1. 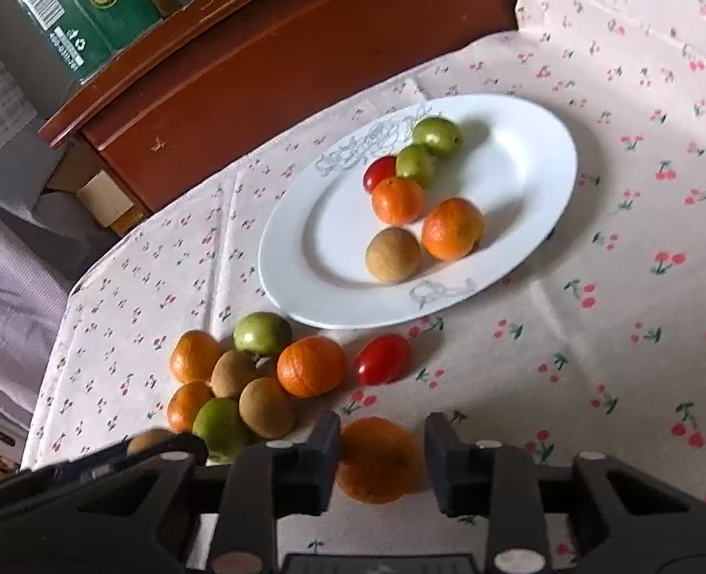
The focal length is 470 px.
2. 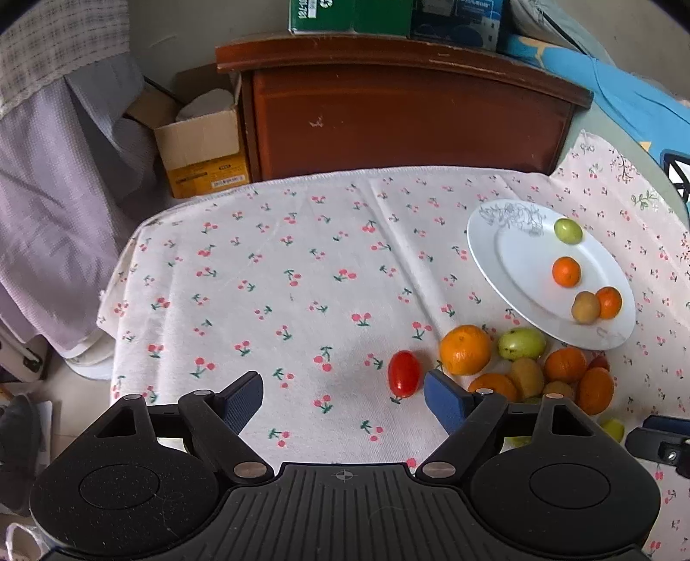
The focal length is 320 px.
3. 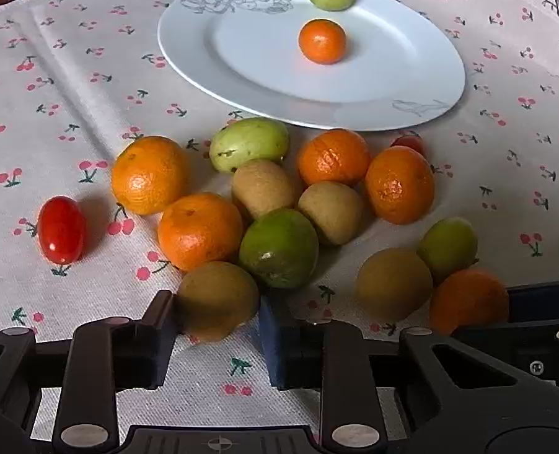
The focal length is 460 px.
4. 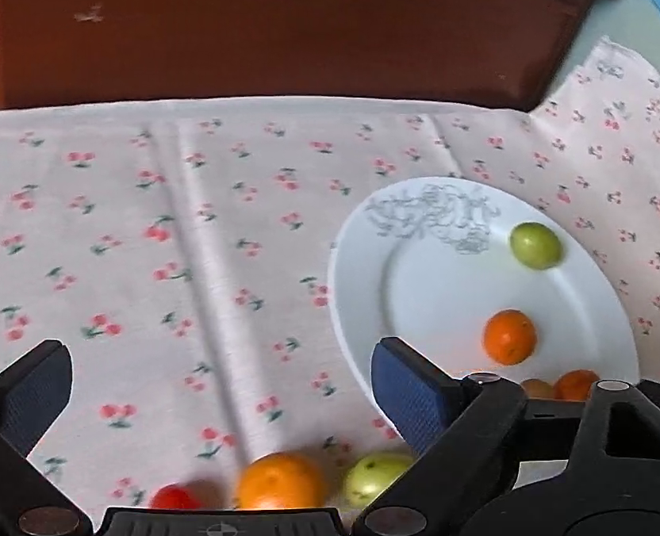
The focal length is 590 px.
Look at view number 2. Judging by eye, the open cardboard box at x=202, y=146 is 40 cm from the camera.
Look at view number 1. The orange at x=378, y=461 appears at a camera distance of 14 cm.
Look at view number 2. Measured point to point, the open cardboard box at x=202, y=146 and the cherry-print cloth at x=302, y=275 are 30 cm apart.
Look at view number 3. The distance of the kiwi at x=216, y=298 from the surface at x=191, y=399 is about 4 cm.
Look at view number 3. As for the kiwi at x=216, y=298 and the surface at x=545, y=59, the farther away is the surface at x=545, y=59.
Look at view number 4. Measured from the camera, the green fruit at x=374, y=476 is 24 cm away.
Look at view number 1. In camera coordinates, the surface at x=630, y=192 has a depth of 22 cm.
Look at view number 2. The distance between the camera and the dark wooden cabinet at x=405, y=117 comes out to 32 cm.
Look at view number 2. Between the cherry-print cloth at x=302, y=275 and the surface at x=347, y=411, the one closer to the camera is the surface at x=347, y=411.
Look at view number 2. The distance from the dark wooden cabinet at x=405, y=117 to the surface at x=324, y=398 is 30 cm.
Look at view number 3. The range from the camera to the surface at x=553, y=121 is 28 cm.
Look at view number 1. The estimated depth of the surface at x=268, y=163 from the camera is 43 cm.
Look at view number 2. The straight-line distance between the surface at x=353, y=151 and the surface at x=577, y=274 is 27 cm.
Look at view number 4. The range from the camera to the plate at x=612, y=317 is 36 cm.
